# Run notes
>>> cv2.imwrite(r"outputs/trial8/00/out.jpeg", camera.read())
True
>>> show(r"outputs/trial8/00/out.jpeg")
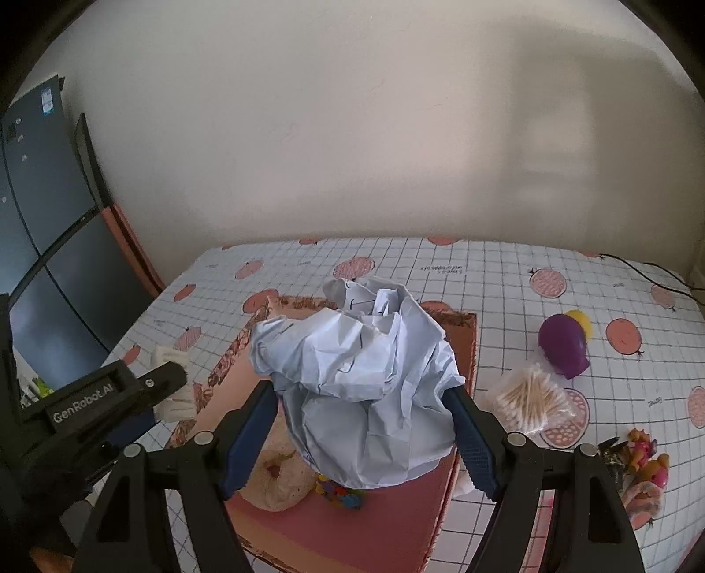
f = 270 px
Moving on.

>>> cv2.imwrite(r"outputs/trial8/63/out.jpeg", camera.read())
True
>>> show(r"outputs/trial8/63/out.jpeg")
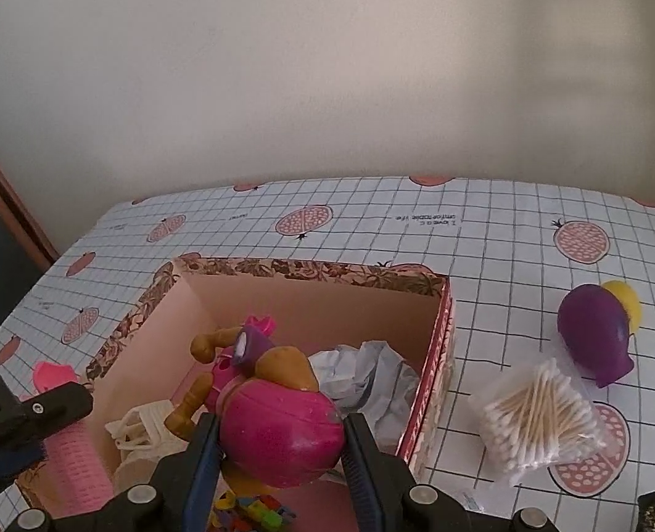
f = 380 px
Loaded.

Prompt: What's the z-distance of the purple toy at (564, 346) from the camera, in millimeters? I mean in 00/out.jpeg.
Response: 221

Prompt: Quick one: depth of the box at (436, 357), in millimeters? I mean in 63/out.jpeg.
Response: 178

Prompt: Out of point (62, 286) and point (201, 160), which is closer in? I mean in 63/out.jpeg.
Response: point (62, 286)

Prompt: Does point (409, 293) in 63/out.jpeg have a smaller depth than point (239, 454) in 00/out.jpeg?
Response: no

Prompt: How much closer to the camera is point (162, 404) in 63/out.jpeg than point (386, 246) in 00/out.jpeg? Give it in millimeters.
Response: 251

